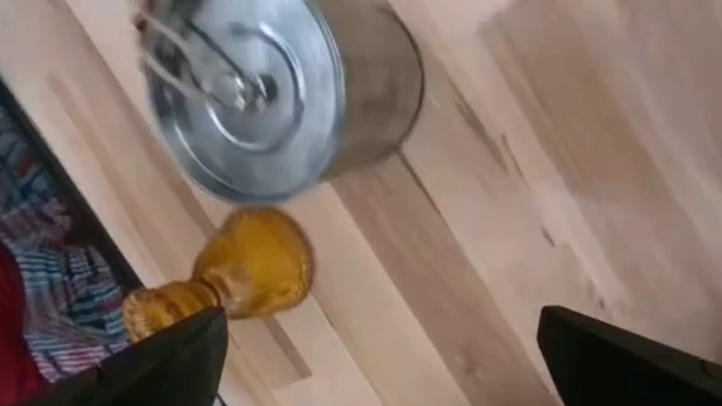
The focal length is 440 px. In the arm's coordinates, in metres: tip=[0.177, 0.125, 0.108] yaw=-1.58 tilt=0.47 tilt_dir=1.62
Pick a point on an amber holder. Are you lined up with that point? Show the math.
Amber holder: pixel (226, 279)
Going straight down, the gripper lands at: (489, 201)
Gap right in the image ≈ -0.117 m
Gap up in the image ≈ -0.043 m
Image right, in the arm's axes = (cos(yaw), sin(yaw)) = (cos(-1.58), sin(-1.58)) = (-0.009, -1.000)
Image up, in the arm's axes = (-sin(yaw), cos(yaw)) = (1.000, -0.009)
Move = gap right × image right + gap up × image up = -0.117 × (-0.009, -1.000) + (-0.043) × (1.000, -0.009) = (-0.042, 0.117) m
New position = tip + move = (0.177, 0.125) + (-0.042, 0.117) = (0.135, 0.242) m
Length of the move = √((-0.042)² + 0.117²) = 0.124 m
Lined up (within 0.02 m)? 0.124 ≥ 0.02, so no
